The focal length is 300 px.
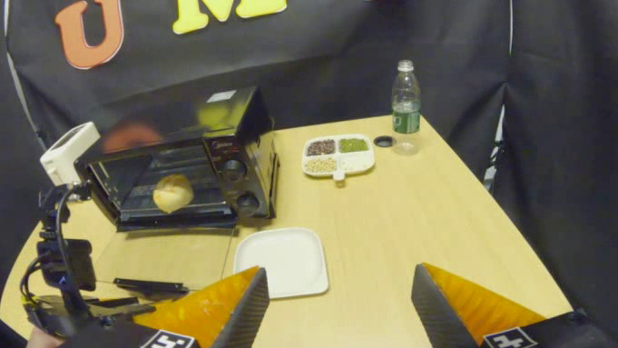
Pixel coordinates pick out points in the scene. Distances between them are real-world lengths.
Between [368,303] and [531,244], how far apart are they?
2.764 feet

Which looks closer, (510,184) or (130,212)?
(130,212)

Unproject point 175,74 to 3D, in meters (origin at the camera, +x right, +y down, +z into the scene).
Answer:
(-0.430, -0.348, 0.799)

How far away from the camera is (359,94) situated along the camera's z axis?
865mm

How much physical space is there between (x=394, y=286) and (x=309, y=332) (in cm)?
13.3

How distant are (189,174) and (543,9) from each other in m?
1.067

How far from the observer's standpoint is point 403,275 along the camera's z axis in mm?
369

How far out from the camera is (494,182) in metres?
1.004

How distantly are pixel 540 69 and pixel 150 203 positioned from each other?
1.084m

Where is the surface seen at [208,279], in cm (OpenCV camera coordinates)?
(-16.5, 19.3, 42.3)

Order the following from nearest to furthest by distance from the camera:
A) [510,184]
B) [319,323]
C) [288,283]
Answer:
[319,323] < [288,283] < [510,184]

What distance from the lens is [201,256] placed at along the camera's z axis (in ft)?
1.530

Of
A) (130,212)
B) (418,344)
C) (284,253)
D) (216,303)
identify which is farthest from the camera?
(130,212)

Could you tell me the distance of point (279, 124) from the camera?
3.015 feet

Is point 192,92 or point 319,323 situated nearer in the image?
point 319,323

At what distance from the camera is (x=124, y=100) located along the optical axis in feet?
2.671

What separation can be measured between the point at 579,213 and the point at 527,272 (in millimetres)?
524

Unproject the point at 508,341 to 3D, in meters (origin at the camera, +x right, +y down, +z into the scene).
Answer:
(0.060, 0.062, 0.060)

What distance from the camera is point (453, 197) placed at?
46.8cm

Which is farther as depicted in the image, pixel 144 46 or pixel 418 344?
pixel 144 46

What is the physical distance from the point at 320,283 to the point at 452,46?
0.836 m

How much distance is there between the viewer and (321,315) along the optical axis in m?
0.342

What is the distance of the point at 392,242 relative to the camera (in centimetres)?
42.4
